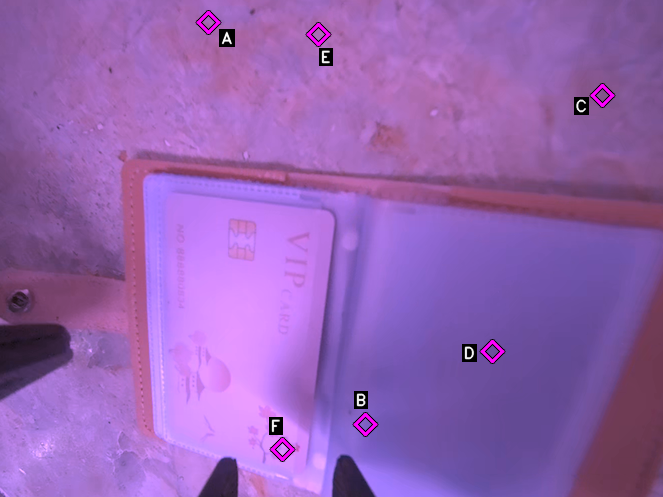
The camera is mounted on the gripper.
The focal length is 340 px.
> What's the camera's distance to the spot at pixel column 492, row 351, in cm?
10.2
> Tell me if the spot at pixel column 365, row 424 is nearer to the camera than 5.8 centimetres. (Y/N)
N
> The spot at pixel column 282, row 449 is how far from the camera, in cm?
12.0
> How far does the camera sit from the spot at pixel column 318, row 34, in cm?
9.8
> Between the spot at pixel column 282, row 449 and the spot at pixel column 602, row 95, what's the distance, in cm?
13.2
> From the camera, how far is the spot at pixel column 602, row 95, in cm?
9.1
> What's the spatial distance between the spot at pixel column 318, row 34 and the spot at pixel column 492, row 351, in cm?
9.5
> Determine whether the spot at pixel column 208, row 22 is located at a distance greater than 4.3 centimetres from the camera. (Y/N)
Y
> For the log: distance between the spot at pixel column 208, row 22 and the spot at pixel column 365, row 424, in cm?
12.6
